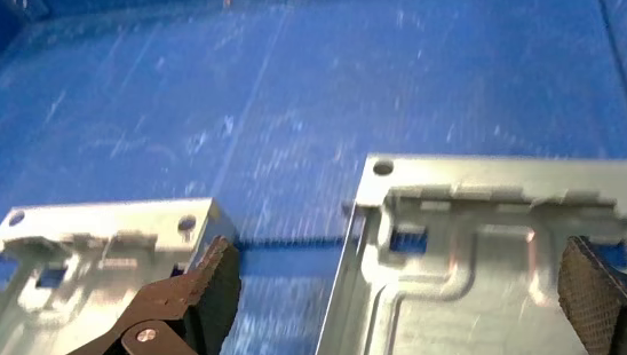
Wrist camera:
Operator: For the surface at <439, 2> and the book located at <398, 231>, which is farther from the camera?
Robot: Book not visible.
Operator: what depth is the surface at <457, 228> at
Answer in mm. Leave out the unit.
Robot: 177
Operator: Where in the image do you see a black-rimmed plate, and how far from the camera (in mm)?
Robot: Not in frame.
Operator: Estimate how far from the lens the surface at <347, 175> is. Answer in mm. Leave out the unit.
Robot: 218
